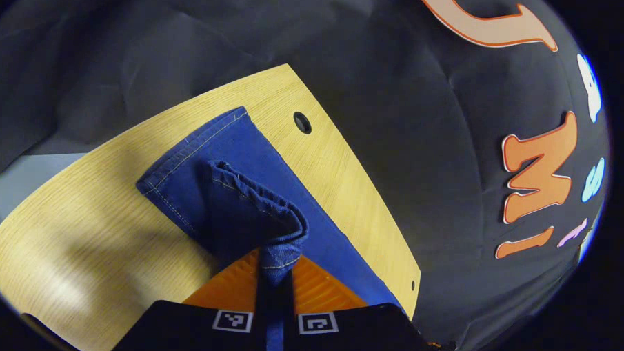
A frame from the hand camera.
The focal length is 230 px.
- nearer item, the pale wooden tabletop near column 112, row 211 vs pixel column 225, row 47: the pale wooden tabletop near column 112, row 211
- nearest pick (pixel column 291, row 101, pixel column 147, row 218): pixel column 147, row 218
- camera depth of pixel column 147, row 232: 16.8 cm
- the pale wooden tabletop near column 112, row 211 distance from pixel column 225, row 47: 61.1 cm
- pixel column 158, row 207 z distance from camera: 18.7 cm
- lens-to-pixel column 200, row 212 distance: 22.1 cm
